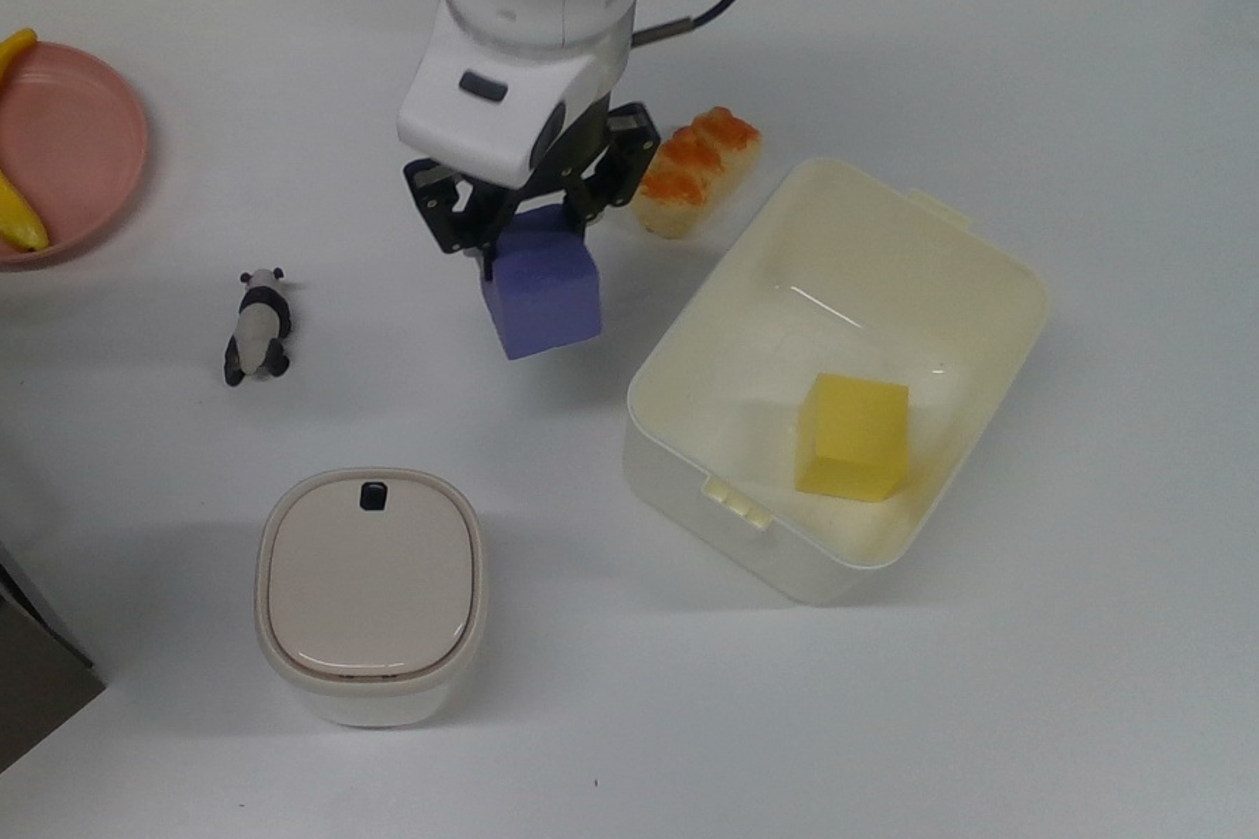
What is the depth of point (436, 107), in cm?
55.1
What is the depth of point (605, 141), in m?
0.67
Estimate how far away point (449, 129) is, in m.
0.55
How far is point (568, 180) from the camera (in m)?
0.68
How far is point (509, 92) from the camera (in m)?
0.55
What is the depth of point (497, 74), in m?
0.55
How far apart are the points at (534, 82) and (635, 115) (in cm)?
15.0
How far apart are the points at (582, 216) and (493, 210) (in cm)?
6.5
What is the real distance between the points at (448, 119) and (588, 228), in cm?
21.5
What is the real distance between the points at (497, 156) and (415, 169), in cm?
13.0
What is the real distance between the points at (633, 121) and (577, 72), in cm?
13.8
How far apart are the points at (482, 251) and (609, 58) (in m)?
0.19
